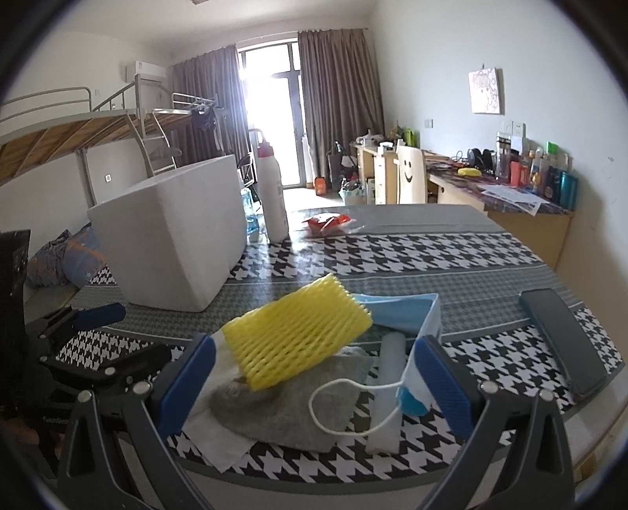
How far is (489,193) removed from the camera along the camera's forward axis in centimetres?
62.5

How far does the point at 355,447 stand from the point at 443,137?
85.30 inches

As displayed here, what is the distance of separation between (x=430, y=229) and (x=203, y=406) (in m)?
0.437

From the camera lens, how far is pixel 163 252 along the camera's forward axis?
0.733ft

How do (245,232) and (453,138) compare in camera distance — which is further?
(453,138)

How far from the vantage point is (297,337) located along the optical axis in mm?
168

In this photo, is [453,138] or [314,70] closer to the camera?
[453,138]

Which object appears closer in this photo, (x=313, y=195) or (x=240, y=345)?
(x=240, y=345)

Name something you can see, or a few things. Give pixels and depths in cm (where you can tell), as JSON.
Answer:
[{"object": "dark phone", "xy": [569, 341]}, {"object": "yellow foam net", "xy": [299, 337]}, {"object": "blue face mask", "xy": [409, 317], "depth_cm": 18.7}, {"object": "grey cloth", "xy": [289, 408], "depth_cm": 14.0}, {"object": "desk", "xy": [392, 252], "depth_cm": 35.1}]

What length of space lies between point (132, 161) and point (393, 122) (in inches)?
138.95

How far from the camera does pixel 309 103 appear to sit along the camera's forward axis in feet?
9.972

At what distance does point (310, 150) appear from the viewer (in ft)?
11.171

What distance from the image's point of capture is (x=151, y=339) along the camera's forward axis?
0.751ft

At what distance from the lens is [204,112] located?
227.6 cm

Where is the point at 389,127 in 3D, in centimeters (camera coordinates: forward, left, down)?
(289.6, -106.9, -200.0)

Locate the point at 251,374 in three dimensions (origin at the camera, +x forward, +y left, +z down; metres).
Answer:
(0.145, 0.042, 0.070)

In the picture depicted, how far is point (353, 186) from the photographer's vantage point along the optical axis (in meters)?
2.554

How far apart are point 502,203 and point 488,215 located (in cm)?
8.3
